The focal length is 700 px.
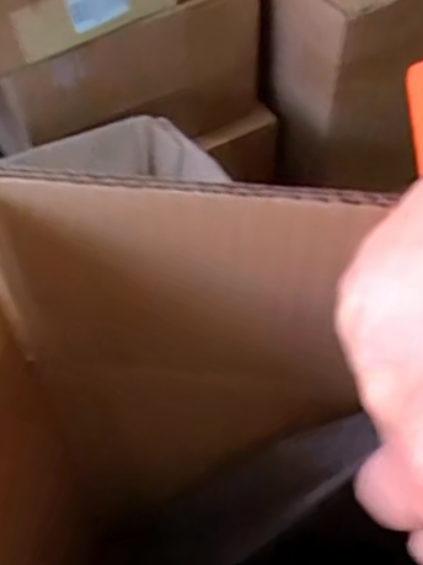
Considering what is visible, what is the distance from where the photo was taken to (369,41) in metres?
0.594

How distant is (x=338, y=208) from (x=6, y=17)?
430 millimetres

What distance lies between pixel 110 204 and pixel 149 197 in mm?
12

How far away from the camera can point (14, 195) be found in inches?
7.57

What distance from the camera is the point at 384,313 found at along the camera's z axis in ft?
0.488

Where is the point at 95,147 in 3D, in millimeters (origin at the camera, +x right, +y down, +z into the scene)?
(-98, -114, 581)

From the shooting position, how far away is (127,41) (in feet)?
1.930

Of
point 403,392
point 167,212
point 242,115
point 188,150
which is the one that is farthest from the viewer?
point 242,115

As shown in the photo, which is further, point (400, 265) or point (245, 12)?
point (245, 12)

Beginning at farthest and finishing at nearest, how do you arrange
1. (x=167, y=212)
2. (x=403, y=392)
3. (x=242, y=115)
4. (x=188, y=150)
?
(x=242, y=115) > (x=188, y=150) > (x=167, y=212) > (x=403, y=392)

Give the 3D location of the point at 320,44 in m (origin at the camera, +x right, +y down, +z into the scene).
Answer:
(0.096, -0.211, 0.616)

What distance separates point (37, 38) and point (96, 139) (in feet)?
0.301

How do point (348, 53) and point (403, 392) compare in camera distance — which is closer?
point (403, 392)

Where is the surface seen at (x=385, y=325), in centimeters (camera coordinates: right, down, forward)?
(3.7, 0.9, 14.8)

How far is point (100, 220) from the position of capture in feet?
0.648

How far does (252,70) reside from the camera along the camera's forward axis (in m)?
0.656

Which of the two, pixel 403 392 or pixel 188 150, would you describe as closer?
pixel 403 392

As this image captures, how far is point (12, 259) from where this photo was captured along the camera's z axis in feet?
0.712

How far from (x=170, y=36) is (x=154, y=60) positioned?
0.085 feet

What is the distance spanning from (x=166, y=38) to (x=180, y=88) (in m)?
0.050

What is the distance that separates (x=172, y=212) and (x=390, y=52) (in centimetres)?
48.5

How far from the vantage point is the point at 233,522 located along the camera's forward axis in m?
0.314

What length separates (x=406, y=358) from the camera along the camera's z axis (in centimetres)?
14.4
